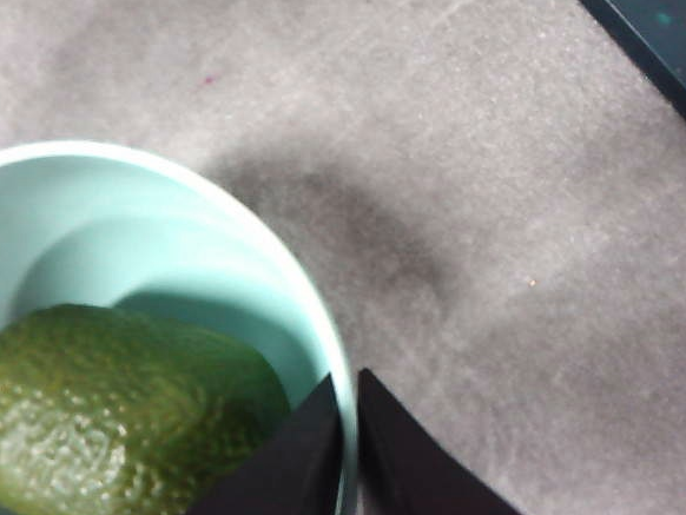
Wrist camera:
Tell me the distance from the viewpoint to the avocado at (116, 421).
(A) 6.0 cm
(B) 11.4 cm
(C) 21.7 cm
(B)
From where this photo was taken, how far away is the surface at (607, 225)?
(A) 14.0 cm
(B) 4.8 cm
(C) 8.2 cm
(A)
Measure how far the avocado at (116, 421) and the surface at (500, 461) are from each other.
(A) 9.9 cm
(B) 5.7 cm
(A)
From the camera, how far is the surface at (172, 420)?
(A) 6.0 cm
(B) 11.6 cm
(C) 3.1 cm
(B)
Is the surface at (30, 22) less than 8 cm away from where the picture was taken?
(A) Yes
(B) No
(B)
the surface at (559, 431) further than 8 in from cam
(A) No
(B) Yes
(A)
